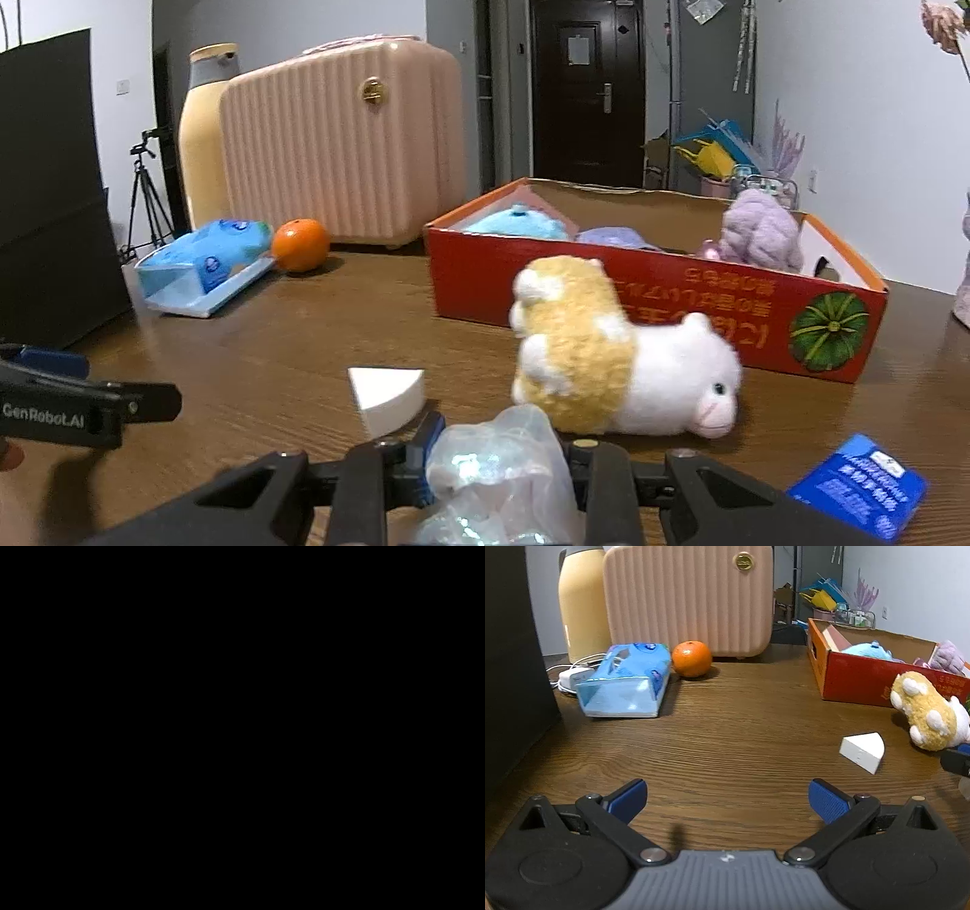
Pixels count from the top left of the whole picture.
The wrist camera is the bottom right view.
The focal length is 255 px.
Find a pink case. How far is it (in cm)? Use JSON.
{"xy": [689, 596], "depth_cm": 38.1}
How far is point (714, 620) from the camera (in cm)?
40.0
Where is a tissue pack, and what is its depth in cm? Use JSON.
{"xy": [625, 682], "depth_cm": 26.9}
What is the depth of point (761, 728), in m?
0.278
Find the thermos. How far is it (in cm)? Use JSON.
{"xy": [583, 604], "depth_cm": 40.9}
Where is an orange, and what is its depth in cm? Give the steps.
Location: (693, 658)
Opposite edges: (690, 640), (692, 677)
Size in the image = √((692 - 690)² + (677 - 640)²) = 37 px
Real size ≈ 5.8 cm
Distance = focal length · real size / size in the image = 255 · 5.8 / 37 = 40.0 cm
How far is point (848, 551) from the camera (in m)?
2.043
